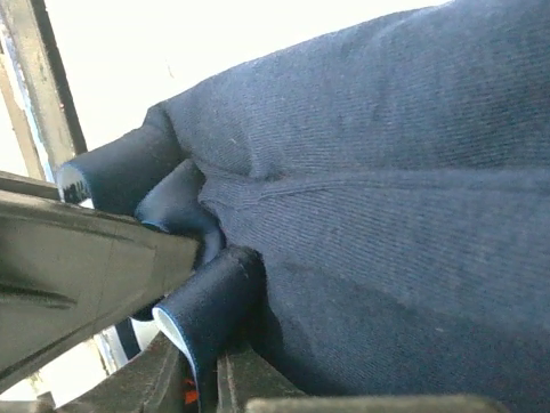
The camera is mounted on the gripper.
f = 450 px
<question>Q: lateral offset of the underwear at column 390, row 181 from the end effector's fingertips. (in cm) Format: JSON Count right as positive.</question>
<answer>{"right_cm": 3.6}</answer>
